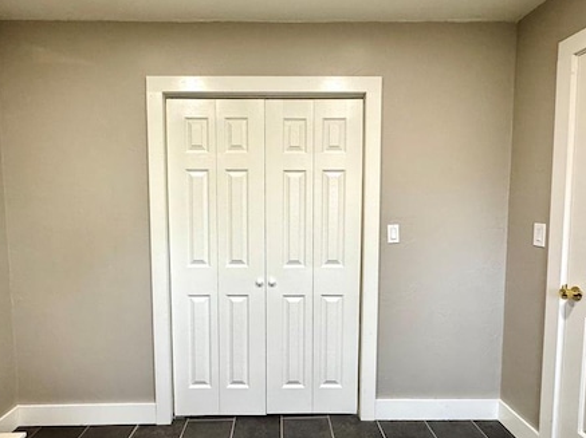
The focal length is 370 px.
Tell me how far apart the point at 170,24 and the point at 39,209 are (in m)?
1.30

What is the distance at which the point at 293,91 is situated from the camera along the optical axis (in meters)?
2.12

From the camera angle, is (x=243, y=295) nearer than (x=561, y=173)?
No

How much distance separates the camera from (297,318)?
2.29m

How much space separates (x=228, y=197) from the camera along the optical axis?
2.19 m

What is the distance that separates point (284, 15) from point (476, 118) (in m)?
1.23

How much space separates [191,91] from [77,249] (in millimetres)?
1132

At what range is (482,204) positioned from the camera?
228cm

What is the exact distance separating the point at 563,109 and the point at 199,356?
234 cm

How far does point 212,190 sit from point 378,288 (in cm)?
114

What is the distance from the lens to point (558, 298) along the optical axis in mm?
1897

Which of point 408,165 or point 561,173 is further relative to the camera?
point 408,165

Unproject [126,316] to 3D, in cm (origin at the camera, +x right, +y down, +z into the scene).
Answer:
(-100, 58, 214)

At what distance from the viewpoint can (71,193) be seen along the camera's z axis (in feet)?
6.79

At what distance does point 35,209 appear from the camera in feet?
6.73

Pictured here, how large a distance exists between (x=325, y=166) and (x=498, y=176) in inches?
39.6

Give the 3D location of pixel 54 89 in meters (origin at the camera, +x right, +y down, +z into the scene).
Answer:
(-1.35, -0.73, 2.02)

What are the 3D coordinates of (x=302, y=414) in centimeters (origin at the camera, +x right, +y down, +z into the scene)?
(5, 123, 231)

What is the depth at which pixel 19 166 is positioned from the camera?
6.65 ft

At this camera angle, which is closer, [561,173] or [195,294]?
[561,173]

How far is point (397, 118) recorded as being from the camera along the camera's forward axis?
7.24 feet
